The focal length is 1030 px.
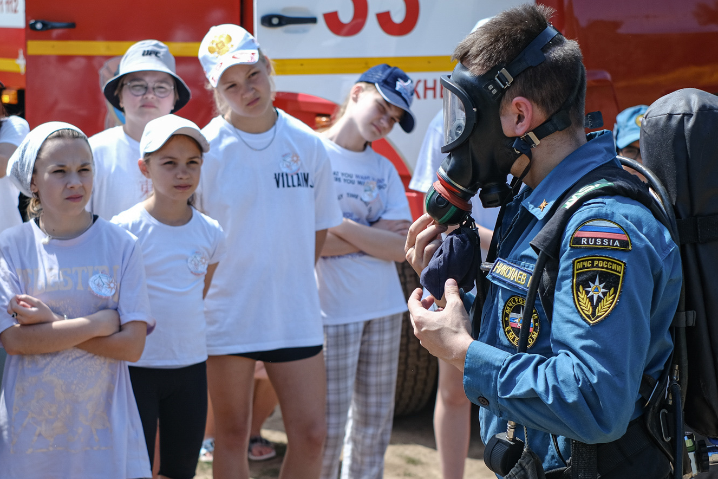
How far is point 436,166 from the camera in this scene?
12.9 feet

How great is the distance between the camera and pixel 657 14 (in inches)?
178

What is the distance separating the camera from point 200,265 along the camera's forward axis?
10.5 feet

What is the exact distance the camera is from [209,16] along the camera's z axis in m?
4.39

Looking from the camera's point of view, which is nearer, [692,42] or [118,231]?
[118,231]

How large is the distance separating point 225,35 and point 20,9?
131cm

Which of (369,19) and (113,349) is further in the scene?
(369,19)

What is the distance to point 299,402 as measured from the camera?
3.51 m

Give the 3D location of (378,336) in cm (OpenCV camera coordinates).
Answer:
(7, 37, 389)

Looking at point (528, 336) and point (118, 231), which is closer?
point (528, 336)

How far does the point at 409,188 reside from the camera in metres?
4.20

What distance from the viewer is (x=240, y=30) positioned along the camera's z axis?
3542 mm

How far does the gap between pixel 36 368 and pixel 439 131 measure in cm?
180

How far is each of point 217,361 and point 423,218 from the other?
1453mm

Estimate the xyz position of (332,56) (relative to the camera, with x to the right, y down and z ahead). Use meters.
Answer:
(-0.11, -0.77, 4.36)

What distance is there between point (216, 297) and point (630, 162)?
179 cm

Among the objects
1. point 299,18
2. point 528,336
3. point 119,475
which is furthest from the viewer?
point 299,18

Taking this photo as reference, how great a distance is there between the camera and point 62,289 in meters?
2.85

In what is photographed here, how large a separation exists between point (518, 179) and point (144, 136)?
1535mm

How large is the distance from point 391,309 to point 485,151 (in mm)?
1967

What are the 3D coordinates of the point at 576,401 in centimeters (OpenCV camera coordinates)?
(36, 27, 170)

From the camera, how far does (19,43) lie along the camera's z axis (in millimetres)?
4425

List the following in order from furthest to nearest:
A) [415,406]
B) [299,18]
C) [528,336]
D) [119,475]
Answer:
[415,406] > [299,18] > [119,475] > [528,336]
